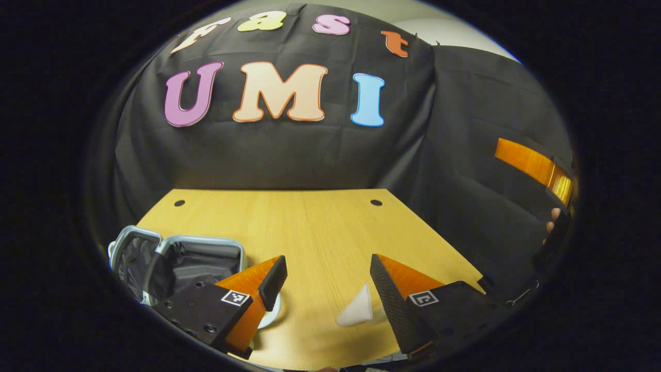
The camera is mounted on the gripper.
Depth reading at the wooden table at (310, 227)?
A: 0.476 meters
B: 0.225 meters
C: 1.006 meters
D: 0.106 meters
A: 0.476 meters
How much larger is the depth of the spot at (450, 218) than that of the spot at (287, 114)?
A: 0.149 meters
B: 0.301 meters
C: 0.611 meters
D: 0.073 meters
A: 0.149 meters
What's the camera depth reading for the spot at (424, 110)?
A: 0.674 meters
B: 0.334 meters
A: 0.674 meters
How far does the spot at (286, 199) lie from the point of view of this shot?
A: 2.361 meters
B: 0.315 meters
C: 0.616 meters
D: 1.206 meters
C: 0.616 meters
Range to the spot at (308, 263)?
A: 0.600 meters
B: 0.346 meters
C: 1.043 meters
B: 0.346 meters
